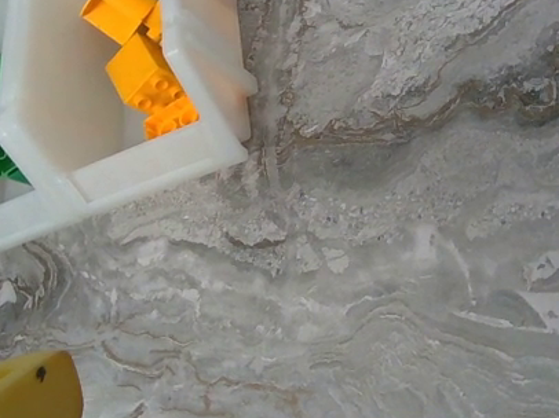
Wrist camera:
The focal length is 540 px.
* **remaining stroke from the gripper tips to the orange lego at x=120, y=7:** 277 mm.
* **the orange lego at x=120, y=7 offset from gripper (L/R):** 136 mm left.
